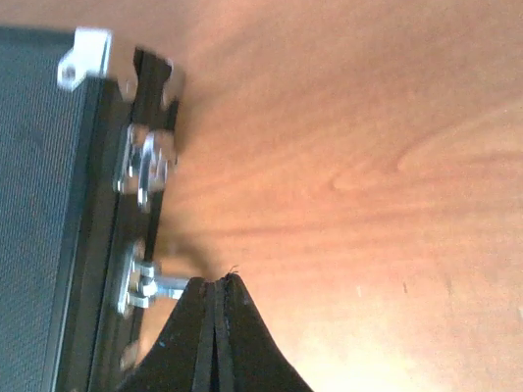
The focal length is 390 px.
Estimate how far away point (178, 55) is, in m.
0.19
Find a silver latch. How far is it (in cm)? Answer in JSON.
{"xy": [101, 54], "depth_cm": 13.5}
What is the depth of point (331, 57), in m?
0.16
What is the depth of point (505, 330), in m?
0.14
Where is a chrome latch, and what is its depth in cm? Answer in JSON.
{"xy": [146, 160], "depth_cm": 15.4}
